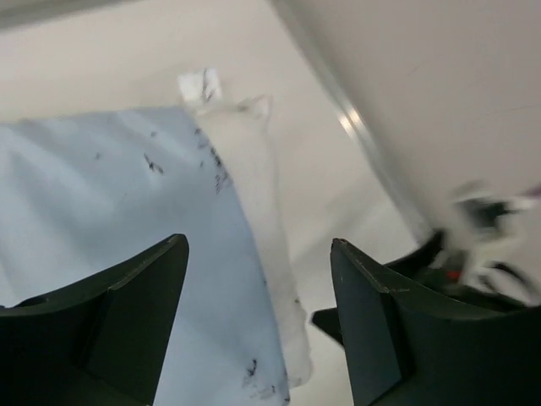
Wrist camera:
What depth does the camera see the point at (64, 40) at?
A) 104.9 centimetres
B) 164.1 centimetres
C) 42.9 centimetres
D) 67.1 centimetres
C
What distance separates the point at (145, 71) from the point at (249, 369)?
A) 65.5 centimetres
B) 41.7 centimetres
B
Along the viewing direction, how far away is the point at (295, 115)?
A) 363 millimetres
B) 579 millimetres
B
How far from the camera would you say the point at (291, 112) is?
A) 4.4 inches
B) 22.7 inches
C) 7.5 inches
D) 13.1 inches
B
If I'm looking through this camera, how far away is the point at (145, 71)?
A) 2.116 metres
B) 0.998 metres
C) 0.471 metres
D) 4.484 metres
C
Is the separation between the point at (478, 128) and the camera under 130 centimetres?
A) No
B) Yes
B
